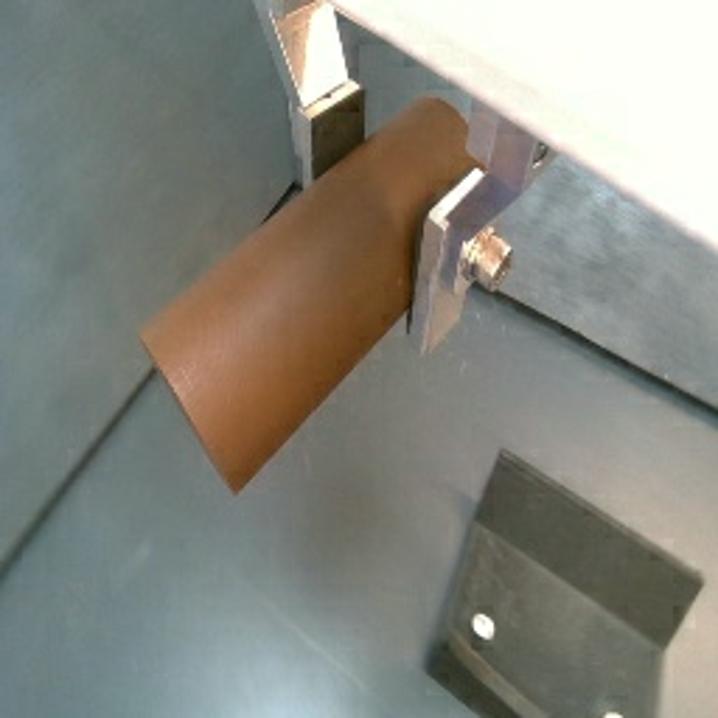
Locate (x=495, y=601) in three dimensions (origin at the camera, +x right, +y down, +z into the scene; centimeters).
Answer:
(8.8, 11.0, 26.7)

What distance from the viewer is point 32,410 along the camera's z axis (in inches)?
11.32

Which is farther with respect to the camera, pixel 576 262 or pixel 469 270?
pixel 576 262

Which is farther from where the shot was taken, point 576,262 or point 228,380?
point 576,262

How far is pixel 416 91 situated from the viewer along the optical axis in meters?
0.378

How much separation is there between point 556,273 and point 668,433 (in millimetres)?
120

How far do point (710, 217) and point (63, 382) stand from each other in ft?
1.133

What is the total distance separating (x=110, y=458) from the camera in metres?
0.314

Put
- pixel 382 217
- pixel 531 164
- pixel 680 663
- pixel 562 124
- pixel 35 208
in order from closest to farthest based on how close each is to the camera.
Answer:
1. pixel 562 124
2. pixel 531 164
3. pixel 382 217
4. pixel 680 663
5. pixel 35 208

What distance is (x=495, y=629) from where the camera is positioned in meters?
0.260

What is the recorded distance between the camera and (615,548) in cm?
25.7

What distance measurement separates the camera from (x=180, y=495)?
30.3 centimetres

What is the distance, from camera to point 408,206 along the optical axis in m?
0.136

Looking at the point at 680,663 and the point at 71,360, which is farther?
the point at 71,360

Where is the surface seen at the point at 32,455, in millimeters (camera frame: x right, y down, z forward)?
(-210, 46, 287)

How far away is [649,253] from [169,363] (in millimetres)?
352

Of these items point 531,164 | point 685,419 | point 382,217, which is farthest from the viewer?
point 685,419

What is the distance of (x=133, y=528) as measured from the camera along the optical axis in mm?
293

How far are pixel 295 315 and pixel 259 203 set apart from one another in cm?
30.9

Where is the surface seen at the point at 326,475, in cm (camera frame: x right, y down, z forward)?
(-1.7, 6.0, 30.9)

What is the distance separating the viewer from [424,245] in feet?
0.398

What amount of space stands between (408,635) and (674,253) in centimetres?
28.1

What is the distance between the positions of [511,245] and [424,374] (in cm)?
11.1
